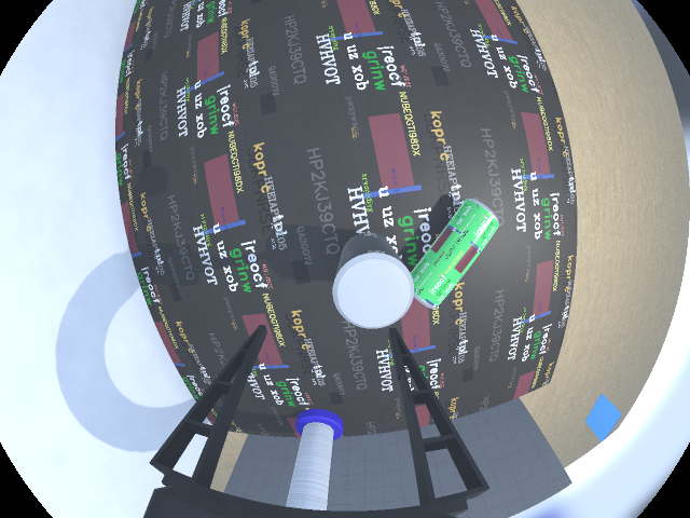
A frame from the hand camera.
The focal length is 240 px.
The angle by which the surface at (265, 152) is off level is 0 degrees.
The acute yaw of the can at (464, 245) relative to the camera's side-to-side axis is 55 degrees.
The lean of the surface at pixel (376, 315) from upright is 90 degrees.
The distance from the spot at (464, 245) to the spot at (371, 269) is 0.128 m.
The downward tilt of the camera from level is 76 degrees.
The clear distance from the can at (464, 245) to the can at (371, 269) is 0.016 m.
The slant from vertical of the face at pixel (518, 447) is 0 degrees.
